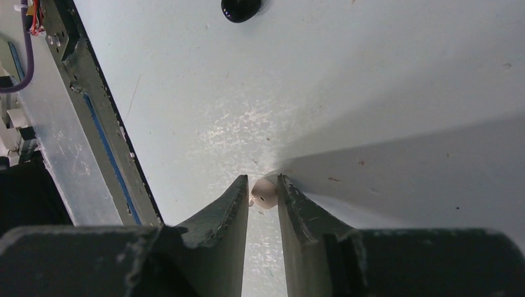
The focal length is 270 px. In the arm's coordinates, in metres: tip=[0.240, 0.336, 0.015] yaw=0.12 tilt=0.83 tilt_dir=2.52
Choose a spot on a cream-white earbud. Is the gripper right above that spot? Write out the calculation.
Cream-white earbud: at (265, 189)
Going straight down, the gripper lands at: (272, 175)
Error right in the image ~ -0.001 m
Error up in the image ~ -0.007 m
Image right, in the arm's axes = (cos(yaw), sin(yaw)) = (cos(0.12), sin(0.12)) = (0.993, 0.120)
Image up, in the arm's axes = (-sin(yaw), cos(yaw)) = (-0.120, 0.993)
Move = error right * image right + error up * image up = -0.001 * (0.993, 0.120) + (-0.007) * (-0.120, 0.993) = (0.000, -0.007) m
Target = tip + move = (0.240, 0.336) + (0.000, -0.007) = (0.240, 0.329) m
Length of the move = sqrt(0.000**2 + (-0.007)**2) = 0.007 m
Lined up (within 0.02 m)? 0.007 < 0.02, so yes
